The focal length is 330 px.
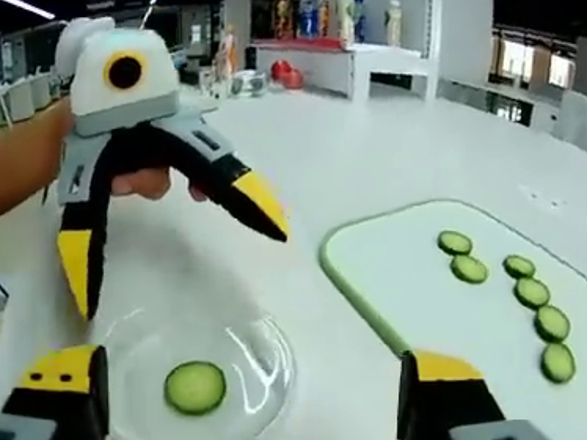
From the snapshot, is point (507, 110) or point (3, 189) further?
point (507, 110)

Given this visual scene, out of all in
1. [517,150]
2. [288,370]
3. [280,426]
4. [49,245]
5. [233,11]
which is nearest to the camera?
[280,426]

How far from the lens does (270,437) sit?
134mm

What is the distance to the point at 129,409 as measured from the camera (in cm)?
13.6

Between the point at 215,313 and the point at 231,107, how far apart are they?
683mm

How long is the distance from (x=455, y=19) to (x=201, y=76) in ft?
7.970

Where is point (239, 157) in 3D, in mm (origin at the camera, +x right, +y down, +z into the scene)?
(-76, -88, 460)

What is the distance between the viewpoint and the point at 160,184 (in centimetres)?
24.2

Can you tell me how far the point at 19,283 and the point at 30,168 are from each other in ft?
0.359

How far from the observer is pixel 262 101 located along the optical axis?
2.798 ft

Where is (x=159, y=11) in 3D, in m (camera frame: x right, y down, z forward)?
(-2.637, -4.206, 5.331)

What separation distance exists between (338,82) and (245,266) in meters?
0.840

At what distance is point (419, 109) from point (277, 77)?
450mm

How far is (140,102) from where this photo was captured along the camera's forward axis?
195mm

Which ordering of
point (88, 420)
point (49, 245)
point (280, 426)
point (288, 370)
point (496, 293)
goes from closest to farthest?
point (88, 420)
point (280, 426)
point (288, 370)
point (496, 293)
point (49, 245)

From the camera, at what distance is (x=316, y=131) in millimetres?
589

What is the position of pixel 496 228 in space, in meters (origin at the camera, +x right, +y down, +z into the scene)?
(0.210, 0.013, 0.296)

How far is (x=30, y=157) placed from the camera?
231 mm

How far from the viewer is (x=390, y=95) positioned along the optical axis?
1.078 m

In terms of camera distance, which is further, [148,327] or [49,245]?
[49,245]

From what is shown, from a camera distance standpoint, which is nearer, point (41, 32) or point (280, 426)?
point (280, 426)

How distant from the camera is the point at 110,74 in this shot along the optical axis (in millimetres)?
167

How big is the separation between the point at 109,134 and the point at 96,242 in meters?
0.084
